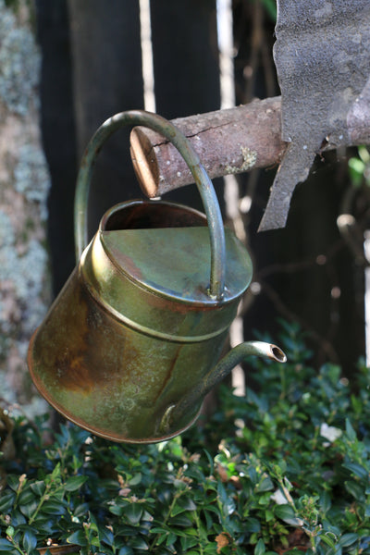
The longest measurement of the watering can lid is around 0.127 m.
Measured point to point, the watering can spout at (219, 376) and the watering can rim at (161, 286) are 0.094 m apart.
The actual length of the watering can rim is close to 0.135 m.
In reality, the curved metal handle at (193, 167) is 0.134 m wide.
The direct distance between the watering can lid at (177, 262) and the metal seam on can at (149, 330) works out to 0.065 m.
